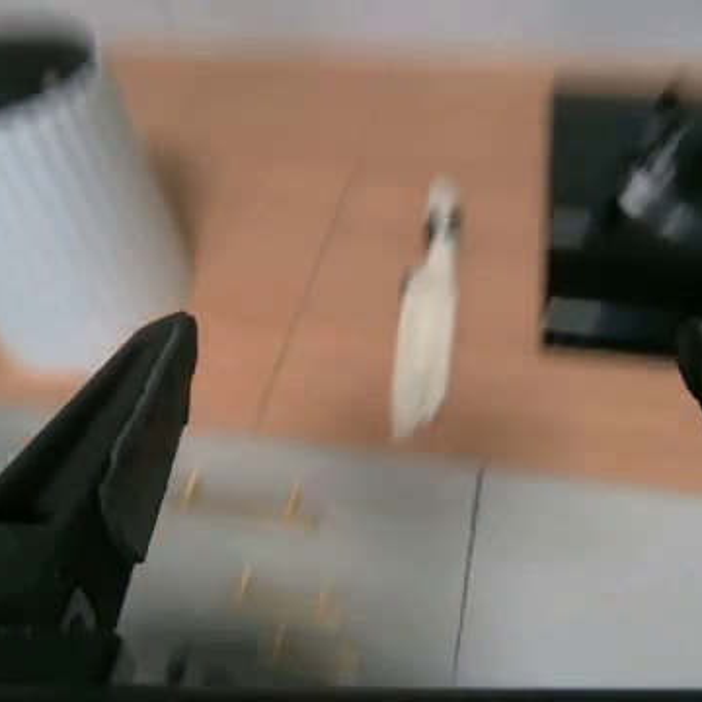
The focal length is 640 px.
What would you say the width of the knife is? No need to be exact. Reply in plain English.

Just about 44 millimetres.

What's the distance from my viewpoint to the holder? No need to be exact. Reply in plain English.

About 347 millimetres.

